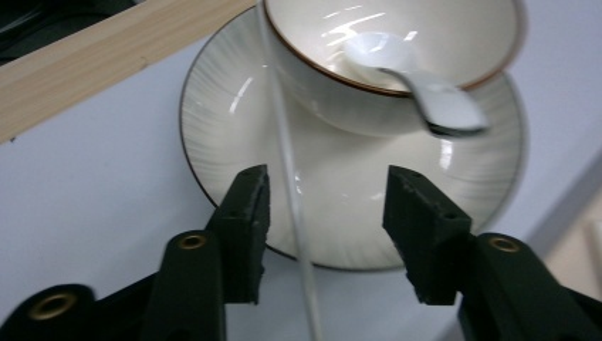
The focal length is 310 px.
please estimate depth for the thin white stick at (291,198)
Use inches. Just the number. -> 6.5
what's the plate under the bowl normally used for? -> serving food
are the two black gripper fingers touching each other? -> No, there's an open gap between them.
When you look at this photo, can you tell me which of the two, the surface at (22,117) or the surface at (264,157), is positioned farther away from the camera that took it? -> surface at (22,117)
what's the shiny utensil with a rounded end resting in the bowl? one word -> spoon
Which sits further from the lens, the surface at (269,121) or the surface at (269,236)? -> surface at (269,121)
